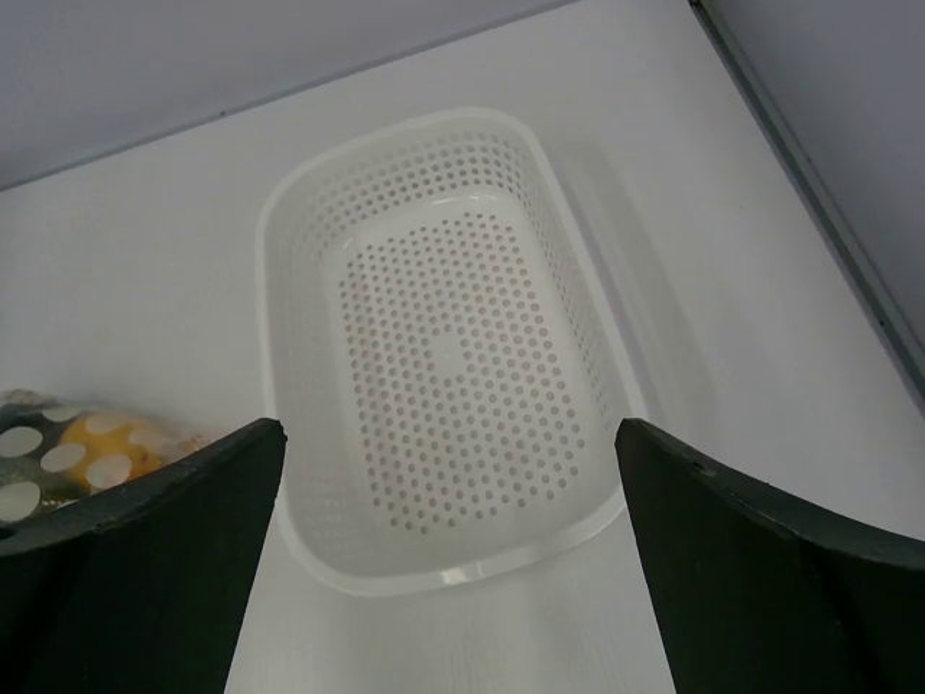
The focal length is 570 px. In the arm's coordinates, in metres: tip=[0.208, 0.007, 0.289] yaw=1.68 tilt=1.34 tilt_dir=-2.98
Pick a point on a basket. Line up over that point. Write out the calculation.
Basket: at (451, 383)
Where the gripper would land: (530, 536)
Gap right in the image ≈ -0.065 m
Gap up in the image ≈ 0.132 m
Image right, in the arm's axes = (cos(yaw), sin(yaw)) = (cos(1.68), sin(1.68)) = (-0.109, 0.994)
Image up, in the arm's axes = (-sin(yaw), cos(yaw)) = (-0.994, -0.109)
Move = gap right × image right + gap up × image up = -0.065 × (-0.109, 0.994) + 0.132 × (-0.994, -0.109) = (-0.124, -0.079) m
New position = tip + move = (0.208, 0.007) + (-0.124, -0.079) = (0.084, -0.072) m
Distance to move = √((-0.124)² + (-0.079)²) = 0.147 m
Lined up before the move (within 0.02 m)? 0.147 ≥ 0.02, so no
